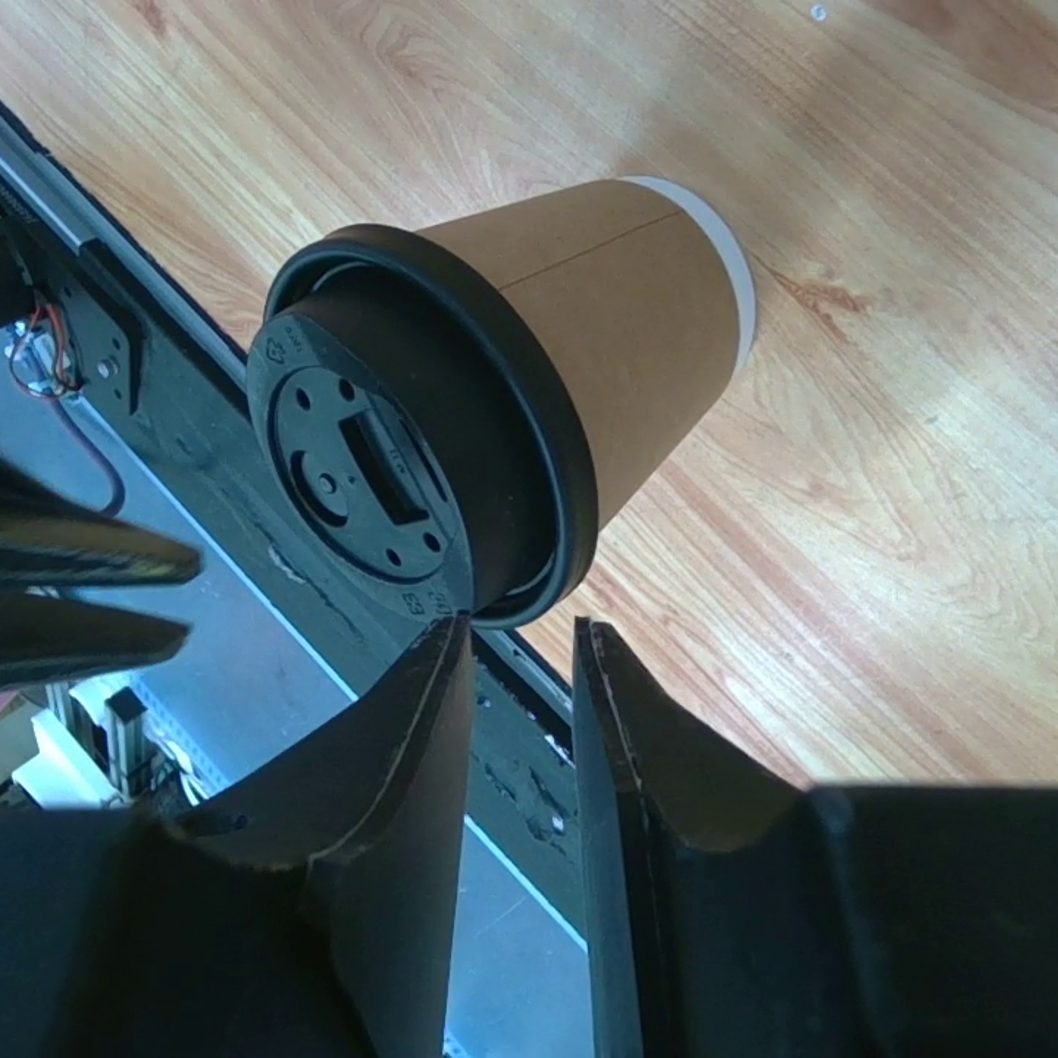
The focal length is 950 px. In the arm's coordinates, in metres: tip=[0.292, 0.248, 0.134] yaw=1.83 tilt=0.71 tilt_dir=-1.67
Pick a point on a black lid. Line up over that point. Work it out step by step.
Black lid: at (419, 431)
Going straight down, the gripper lands at: (844, 352)
Gap right in the image ~ -0.031 m
Gap up in the image ~ 0.020 m (measured in the arm's xy plane; from this camera angle, the point appears below the landing spot)
Image right, in the arm's axes = (cos(yaw), sin(yaw)) = (cos(1.83), sin(1.83)) = (-0.256, 0.967)
Image up, in the arm's axes = (-sin(yaw), cos(yaw)) = (-0.967, -0.256)
Move = gap right * image right + gap up * image up = -0.031 * (-0.256, 0.967) + 0.020 * (-0.967, -0.256) = (-0.011, -0.035) m
Target = tip + move = (0.292, 0.248) + (-0.011, -0.035) = (0.281, 0.213) m
Distance to move = sqrt((-0.011)**2 + (-0.035)**2) = 0.037 m
Lined up before moving (within 0.02 m)? 0.037 >= 0.02, so no
